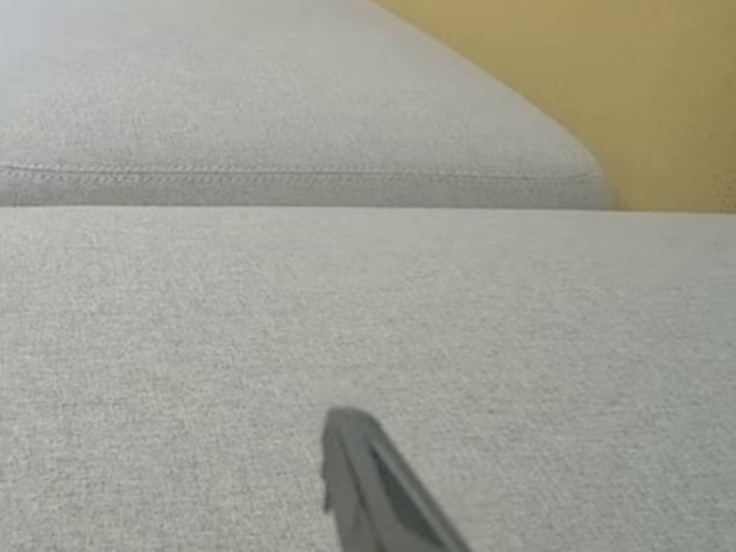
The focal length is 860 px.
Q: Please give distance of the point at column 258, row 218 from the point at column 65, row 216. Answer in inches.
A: 4.2 in
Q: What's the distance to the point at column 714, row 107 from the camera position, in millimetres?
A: 767 mm
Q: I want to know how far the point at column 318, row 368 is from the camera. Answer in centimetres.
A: 33.1 cm
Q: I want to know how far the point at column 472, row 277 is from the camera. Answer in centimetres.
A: 42.7 cm
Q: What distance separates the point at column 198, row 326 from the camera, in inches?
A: 13.5 in
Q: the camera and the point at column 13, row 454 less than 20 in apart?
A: yep
